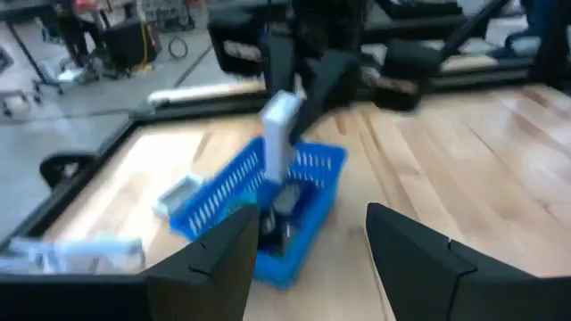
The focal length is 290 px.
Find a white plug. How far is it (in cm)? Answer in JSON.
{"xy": [280, 110], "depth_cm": 20.1}
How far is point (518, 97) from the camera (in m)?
0.459
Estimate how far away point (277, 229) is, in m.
0.266
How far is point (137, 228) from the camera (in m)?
0.321
